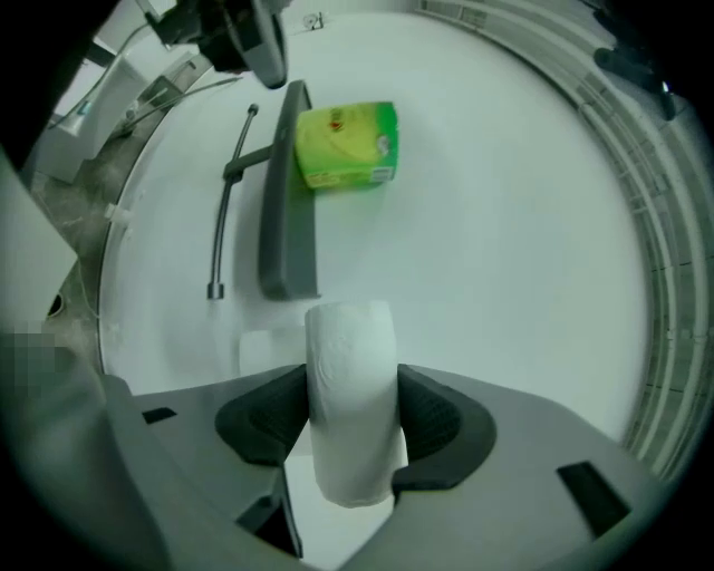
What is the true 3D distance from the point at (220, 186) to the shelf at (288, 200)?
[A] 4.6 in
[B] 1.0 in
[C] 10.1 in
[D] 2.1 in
C
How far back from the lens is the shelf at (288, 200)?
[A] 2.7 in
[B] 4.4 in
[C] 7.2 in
B
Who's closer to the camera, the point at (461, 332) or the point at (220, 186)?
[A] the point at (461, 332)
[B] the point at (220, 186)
A
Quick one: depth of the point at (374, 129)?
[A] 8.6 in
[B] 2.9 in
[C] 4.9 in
C
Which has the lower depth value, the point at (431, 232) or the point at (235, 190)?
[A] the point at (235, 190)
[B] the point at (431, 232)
B
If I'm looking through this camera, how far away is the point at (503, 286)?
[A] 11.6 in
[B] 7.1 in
B
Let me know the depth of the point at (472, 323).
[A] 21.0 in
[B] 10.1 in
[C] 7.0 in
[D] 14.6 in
C
